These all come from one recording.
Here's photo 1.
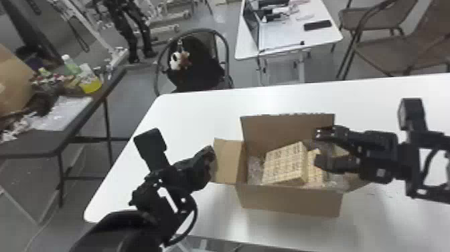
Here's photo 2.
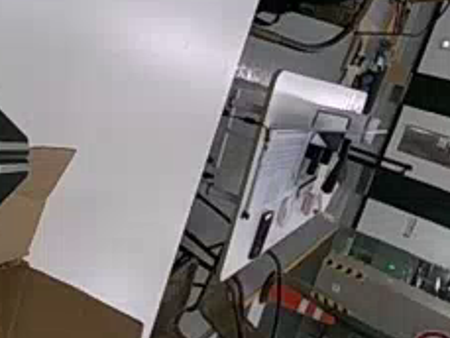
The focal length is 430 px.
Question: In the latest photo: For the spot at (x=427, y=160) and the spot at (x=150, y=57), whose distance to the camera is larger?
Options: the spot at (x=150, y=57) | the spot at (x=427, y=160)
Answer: the spot at (x=427, y=160)

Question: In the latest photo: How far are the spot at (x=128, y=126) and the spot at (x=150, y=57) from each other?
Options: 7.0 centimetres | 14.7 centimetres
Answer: 7.0 centimetres

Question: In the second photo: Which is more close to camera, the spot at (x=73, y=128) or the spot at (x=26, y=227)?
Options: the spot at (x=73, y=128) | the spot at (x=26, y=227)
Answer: the spot at (x=26, y=227)

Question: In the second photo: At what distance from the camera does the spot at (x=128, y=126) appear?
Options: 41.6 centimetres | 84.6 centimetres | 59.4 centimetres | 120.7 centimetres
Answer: 41.6 centimetres

